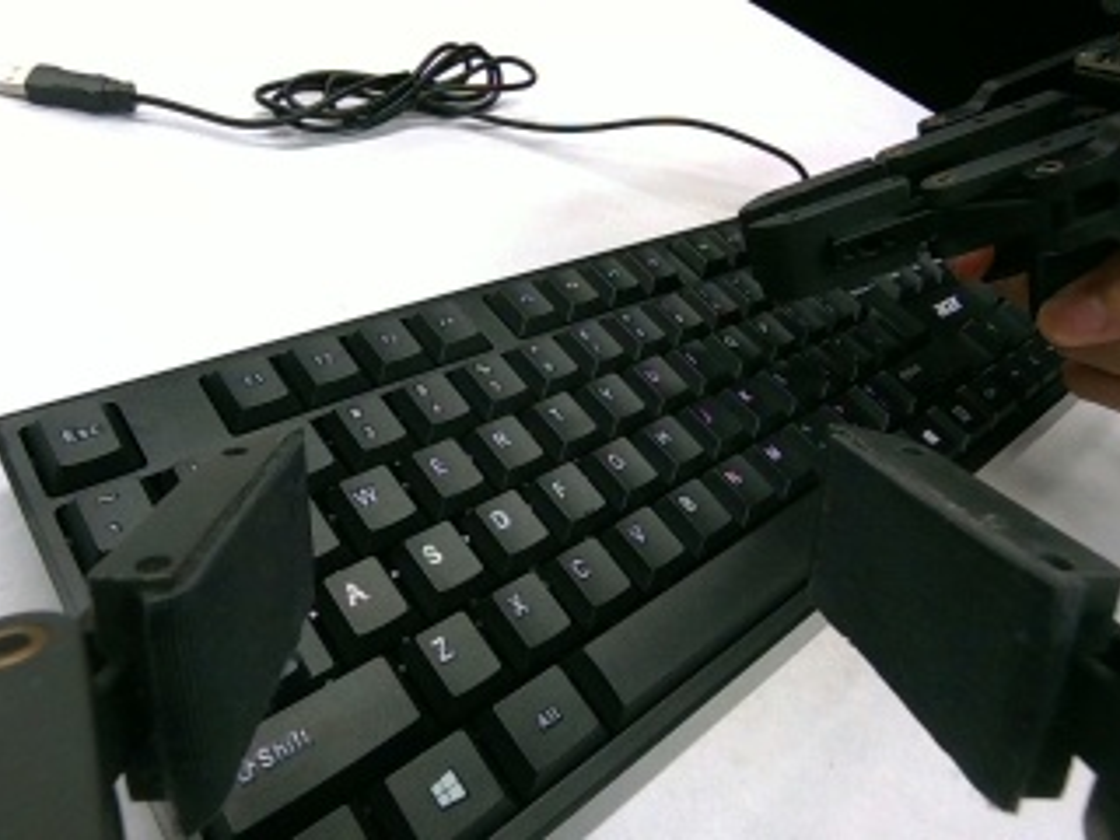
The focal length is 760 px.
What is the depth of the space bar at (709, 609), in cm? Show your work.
Real size ≈ 1.6 cm
Edges: (687, 580), (731, 638)
Size in the image = sqrt((731 - 687)^2 + (638 - 580)^2) = 73 px
Distance from the camera = focal length * real size / size in the image = 760 * 1.6 / 73 = 16.7 cm
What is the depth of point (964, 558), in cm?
7.4
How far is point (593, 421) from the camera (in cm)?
20.6
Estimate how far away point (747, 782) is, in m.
0.167
